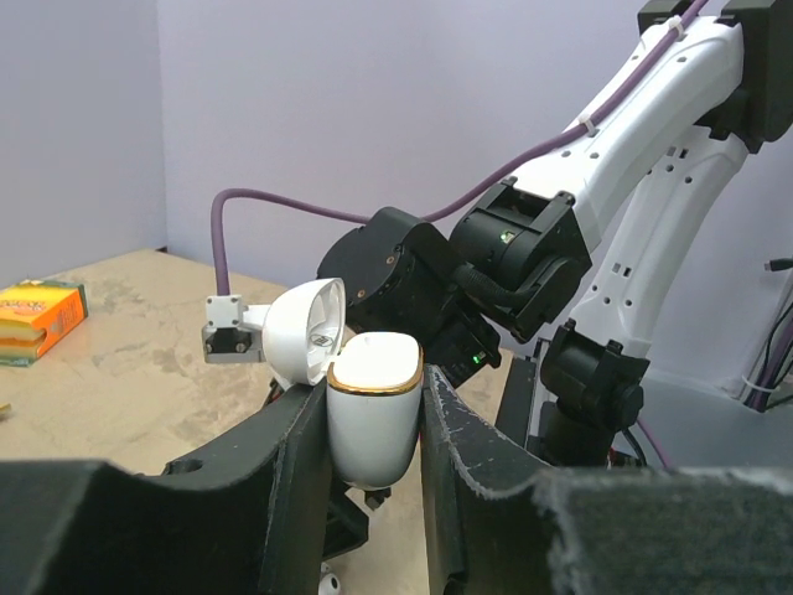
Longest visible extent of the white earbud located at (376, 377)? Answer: 0.040 m
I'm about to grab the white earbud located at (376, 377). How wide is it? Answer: 0.021 m
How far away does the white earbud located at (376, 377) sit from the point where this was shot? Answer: 0.112 m
